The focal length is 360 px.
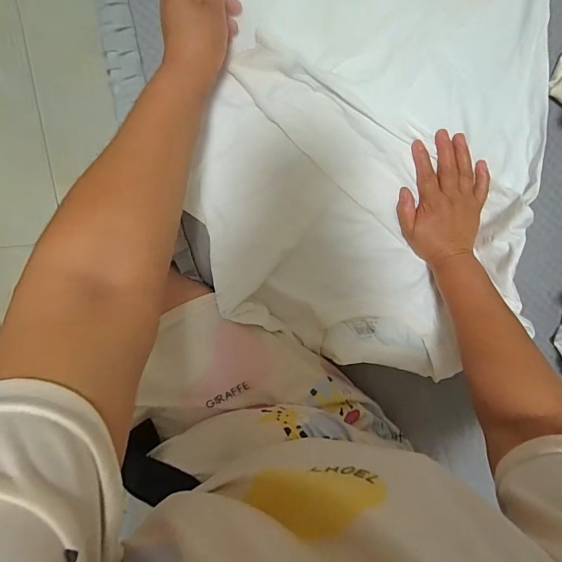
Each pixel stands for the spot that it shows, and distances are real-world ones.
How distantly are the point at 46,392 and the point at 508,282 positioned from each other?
1.487 feet

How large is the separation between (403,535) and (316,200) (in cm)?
31.6

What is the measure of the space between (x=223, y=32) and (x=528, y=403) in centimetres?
45.3

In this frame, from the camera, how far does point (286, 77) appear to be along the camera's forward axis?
385mm

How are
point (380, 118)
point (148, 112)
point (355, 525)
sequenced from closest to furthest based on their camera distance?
point (355, 525) → point (148, 112) → point (380, 118)

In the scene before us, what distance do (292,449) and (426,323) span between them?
0.228 m

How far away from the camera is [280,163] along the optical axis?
41.7 centimetres

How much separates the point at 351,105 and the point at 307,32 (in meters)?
0.098

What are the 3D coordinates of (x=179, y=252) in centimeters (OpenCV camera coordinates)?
(-12.1, -4.1, 46.5)

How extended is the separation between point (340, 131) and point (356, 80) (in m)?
0.061

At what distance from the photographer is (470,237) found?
1.425 feet

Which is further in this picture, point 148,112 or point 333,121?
point 333,121

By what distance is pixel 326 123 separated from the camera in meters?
0.394

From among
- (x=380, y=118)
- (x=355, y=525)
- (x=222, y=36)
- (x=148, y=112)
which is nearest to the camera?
(x=355, y=525)

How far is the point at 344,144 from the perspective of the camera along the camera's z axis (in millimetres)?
402

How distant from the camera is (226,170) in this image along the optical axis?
1.400 feet

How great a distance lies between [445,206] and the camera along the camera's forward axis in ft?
1.339

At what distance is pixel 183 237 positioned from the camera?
1.523 ft

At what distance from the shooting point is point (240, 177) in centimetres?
42.8

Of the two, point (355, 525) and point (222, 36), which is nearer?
point (355, 525)

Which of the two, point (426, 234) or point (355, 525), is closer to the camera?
point (355, 525)

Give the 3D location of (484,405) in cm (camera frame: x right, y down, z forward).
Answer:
(20.1, 11.8, 35.3)

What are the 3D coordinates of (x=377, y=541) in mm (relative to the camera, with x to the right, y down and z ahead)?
(59, 150, 232)
